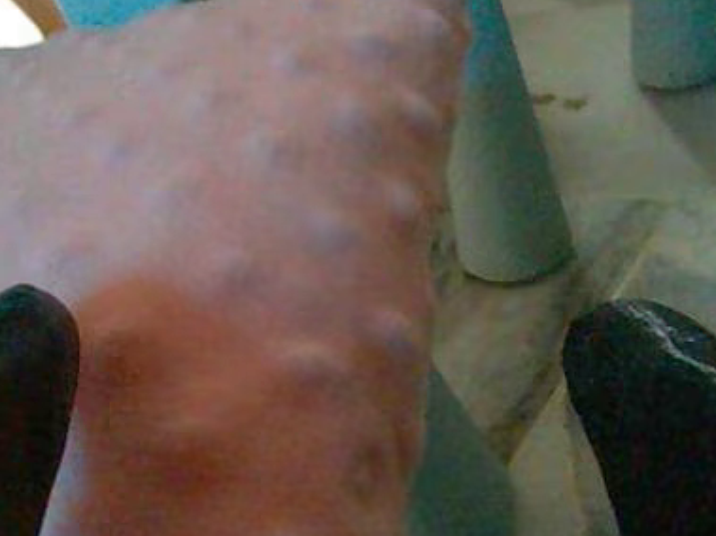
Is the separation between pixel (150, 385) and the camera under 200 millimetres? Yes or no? yes
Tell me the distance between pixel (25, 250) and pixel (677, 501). 112 millimetres
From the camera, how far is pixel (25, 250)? 137 millimetres
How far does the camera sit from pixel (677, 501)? 84 millimetres
